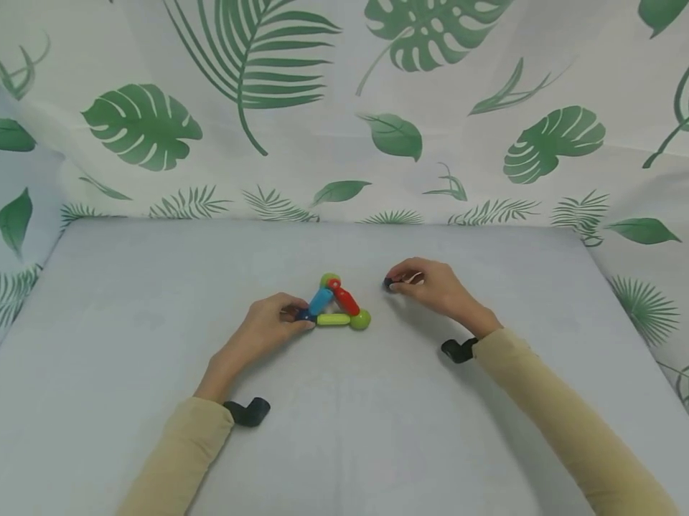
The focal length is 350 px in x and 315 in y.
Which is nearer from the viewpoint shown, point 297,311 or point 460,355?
point 460,355

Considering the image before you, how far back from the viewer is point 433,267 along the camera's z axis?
1.673 ft

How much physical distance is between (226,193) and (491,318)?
19.49 inches

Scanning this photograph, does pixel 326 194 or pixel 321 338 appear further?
pixel 326 194

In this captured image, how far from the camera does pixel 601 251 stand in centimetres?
68.1

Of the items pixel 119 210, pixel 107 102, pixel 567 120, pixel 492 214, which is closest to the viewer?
pixel 107 102

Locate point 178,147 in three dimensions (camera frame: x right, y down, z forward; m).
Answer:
(-0.252, -0.187, 0.517)

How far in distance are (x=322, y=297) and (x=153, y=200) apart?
351mm

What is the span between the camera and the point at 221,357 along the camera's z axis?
1.396 ft

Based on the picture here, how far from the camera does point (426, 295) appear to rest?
0.49 meters

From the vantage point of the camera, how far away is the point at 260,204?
626 mm

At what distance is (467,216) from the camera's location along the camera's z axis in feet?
2.27

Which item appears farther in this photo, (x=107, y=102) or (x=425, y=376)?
(x=425, y=376)

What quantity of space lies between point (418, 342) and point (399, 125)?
1.181 ft

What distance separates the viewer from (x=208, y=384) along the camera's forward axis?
410 mm

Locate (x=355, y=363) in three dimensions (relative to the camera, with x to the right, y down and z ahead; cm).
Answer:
(1.6, 17.5, 52.1)

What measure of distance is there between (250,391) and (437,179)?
0.46 m

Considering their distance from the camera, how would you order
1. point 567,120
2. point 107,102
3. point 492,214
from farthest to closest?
1. point 492,214
2. point 567,120
3. point 107,102

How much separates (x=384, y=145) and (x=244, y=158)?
215mm

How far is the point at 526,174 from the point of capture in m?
0.57

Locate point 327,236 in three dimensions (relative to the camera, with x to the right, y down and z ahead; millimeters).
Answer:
(-34, -47, 685)

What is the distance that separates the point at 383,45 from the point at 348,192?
10.46 inches

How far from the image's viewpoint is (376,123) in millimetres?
458
